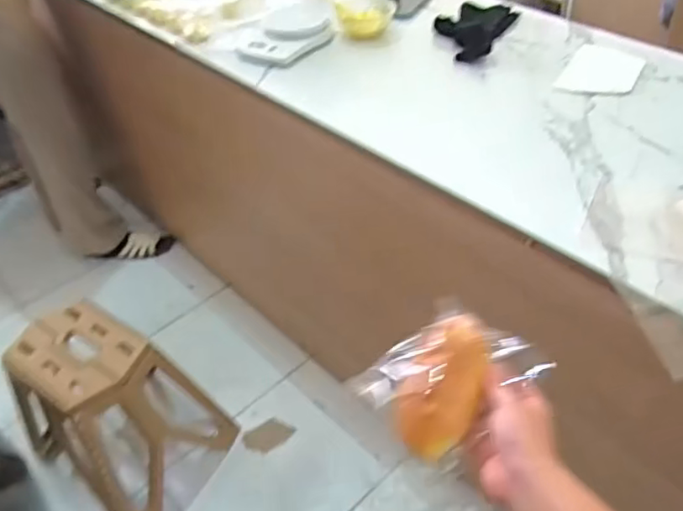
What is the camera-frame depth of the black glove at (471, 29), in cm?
113.0
